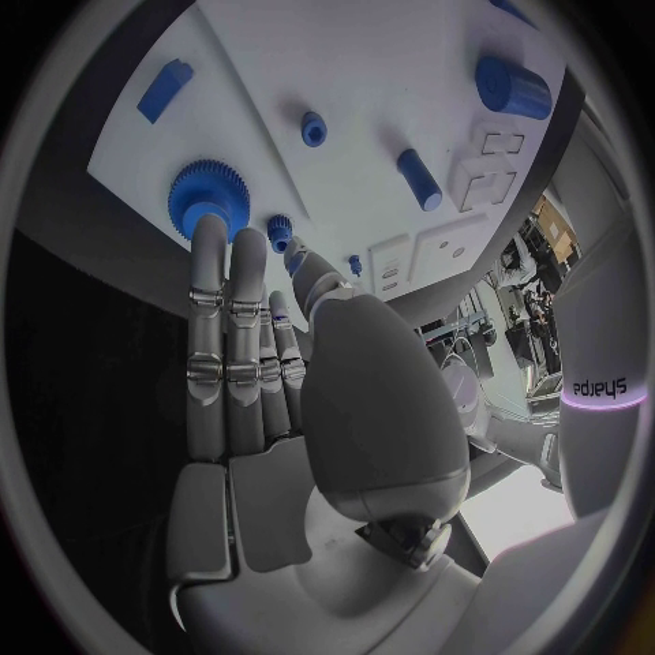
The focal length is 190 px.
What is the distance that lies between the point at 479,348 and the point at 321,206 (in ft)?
5.98

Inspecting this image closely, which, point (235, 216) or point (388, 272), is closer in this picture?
point (235, 216)

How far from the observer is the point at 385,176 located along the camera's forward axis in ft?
0.38

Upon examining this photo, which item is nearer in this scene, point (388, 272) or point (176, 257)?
point (176, 257)

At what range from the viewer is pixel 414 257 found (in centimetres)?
23.4

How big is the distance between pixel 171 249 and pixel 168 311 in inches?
4.81

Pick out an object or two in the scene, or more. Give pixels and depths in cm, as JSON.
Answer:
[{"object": "large blue gear", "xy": [208, 198], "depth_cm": 9.2}]

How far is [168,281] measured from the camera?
164 mm

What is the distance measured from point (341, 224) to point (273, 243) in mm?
66

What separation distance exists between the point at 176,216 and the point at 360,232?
0.17 m

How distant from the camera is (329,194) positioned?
122mm

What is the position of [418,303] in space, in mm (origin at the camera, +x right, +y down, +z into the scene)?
(242, -48, 432)

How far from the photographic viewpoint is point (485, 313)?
1.18 metres

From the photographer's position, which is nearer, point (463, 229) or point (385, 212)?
point (385, 212)

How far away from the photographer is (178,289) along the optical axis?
180 millimetres

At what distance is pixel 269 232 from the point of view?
141 millimetres

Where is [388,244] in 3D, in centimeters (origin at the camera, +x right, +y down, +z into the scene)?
(7.5, -7.7, 19.8)

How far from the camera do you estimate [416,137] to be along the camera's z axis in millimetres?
87
